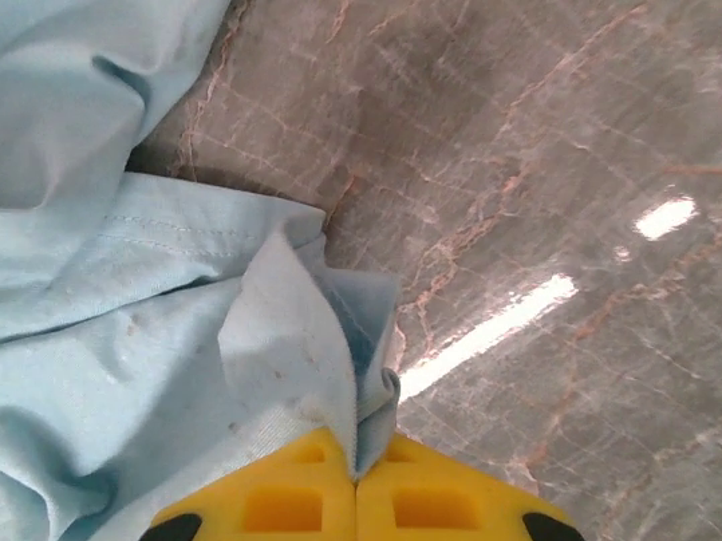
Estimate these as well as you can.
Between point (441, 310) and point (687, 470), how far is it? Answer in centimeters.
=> 9.9 cm
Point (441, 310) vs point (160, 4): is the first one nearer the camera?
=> no
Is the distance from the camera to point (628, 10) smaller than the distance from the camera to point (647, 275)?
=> yes
